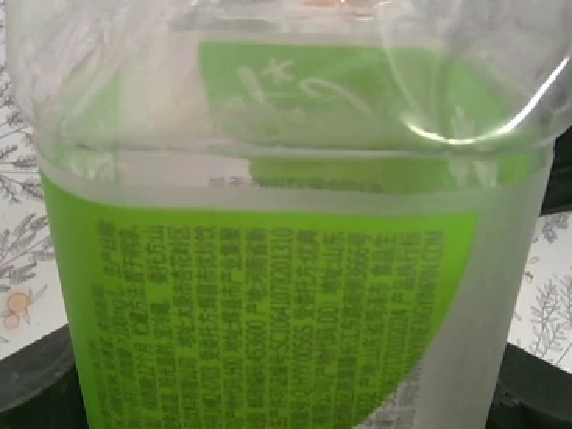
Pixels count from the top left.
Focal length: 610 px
Query: The point at [30, 169] vs the point at [206, 222]: is the first one farther from the camera?
Result: yes
Query: Work out how far the point at [56, 351] is from the camera's viewpoint. Tell me briefly.
Result: Depth: 9.4 cm.
Query: For this photo, is the point at [560, 226] or the point at [338, 381] closer to the camera? Tell me briefly.
Result: Looks like the point at [338, 381].
Query: Distance of the point at [123, 378] from the lens? Tell me briefly.
Result: Maybe 6.3 cm.
Query: Find the distance between the point at [429, 393] and the camera. Tell me briefly.
Result: About 6.4 cm.
